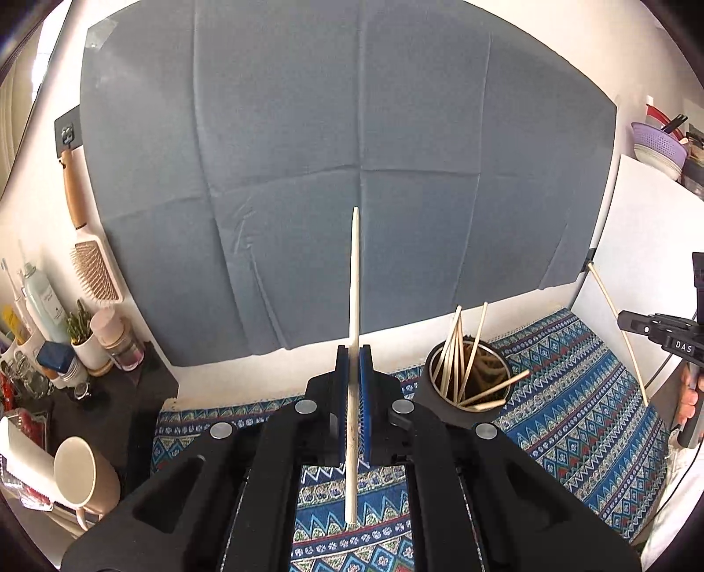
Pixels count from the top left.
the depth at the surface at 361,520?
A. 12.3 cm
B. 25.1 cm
B. 25.1 cm
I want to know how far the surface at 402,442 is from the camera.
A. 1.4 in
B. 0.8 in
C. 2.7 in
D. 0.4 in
C. 2.7 in
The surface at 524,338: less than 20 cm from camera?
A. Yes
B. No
B. No
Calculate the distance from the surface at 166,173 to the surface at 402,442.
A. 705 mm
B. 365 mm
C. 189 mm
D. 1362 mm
B. 365 mm
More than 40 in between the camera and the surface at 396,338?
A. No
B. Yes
A. No
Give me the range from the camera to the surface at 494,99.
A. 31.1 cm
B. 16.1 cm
A. 31.1 cm
